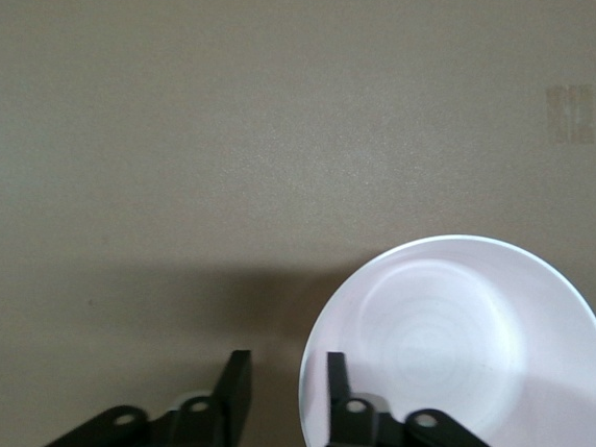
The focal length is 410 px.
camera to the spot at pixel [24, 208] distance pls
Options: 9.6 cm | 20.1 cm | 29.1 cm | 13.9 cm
20.1 cm
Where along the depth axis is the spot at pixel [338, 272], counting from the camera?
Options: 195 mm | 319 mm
195 mm
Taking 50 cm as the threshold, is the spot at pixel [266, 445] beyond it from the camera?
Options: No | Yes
No
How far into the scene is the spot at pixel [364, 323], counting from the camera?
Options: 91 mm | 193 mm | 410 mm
193 mm
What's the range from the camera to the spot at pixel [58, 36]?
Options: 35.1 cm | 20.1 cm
20.1 cm
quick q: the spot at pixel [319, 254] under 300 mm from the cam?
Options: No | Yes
Yes
